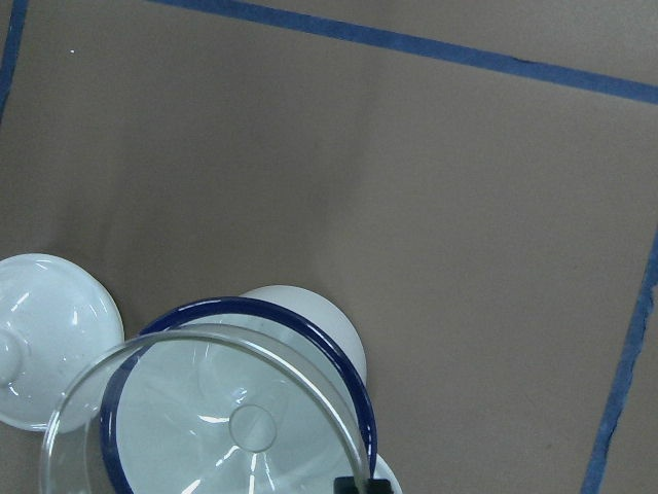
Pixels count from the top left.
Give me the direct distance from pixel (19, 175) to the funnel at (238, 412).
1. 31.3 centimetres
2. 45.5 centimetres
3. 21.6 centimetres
3. 21.6 centimetres
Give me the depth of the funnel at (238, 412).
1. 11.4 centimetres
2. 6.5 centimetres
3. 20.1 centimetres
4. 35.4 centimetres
3. 20.1 centimetres
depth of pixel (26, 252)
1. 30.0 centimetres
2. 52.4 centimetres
1. 30.0 centimetres
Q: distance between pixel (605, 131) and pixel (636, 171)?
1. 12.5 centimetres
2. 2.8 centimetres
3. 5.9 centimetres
2. 2.8 centimetres
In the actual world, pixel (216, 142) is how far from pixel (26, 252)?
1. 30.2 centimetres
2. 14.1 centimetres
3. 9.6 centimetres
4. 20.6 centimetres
2. 14.1 centimetres
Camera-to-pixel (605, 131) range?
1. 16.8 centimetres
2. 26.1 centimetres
2. 26.1 centimetres
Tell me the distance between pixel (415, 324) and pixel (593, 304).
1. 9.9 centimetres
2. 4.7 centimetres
1. 9.9 centimetres
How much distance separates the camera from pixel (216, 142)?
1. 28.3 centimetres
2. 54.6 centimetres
1. 28.3 centimetres
